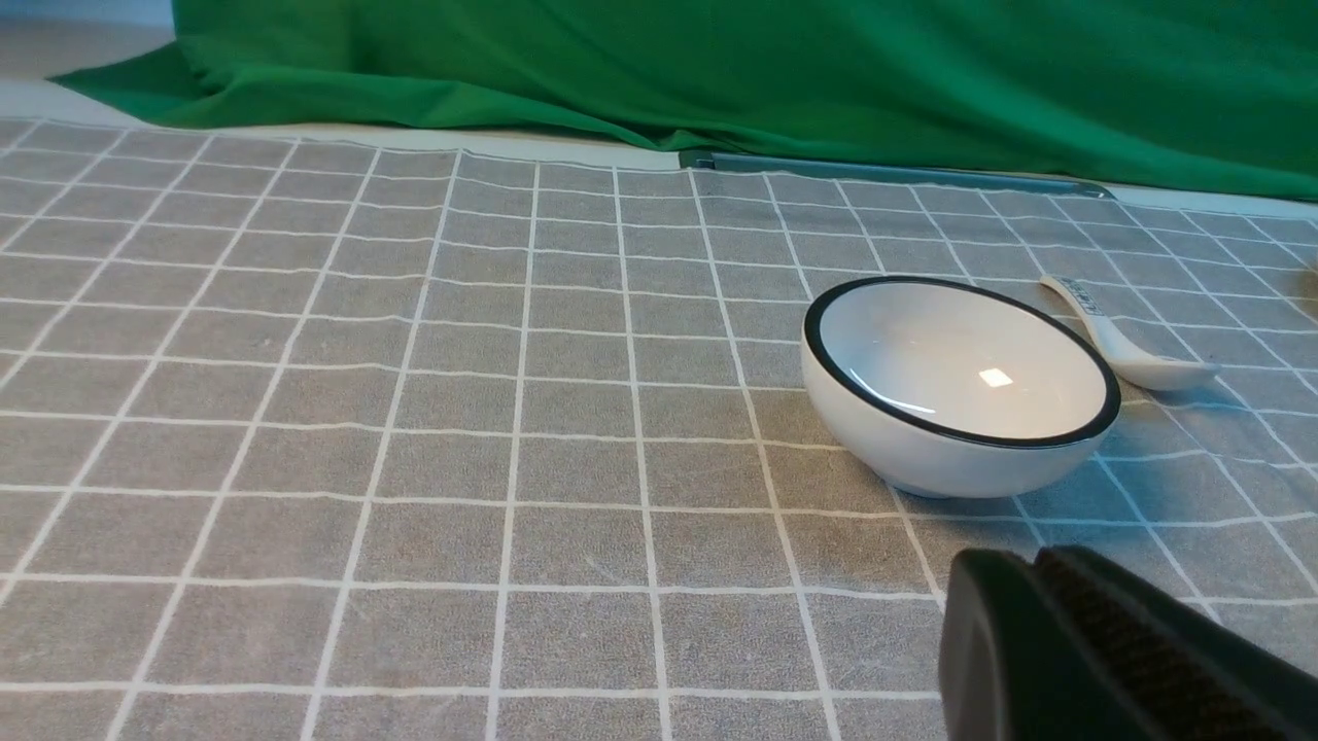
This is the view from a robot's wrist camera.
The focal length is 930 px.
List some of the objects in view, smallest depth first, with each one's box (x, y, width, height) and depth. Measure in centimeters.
white bowl: [801, 276, 319, 222], 36.8 cm
white spoon: [1040, 275, 180, 116], 42.3 cm
green cloth: [56, 0, 1262, 199], 63.2 cm

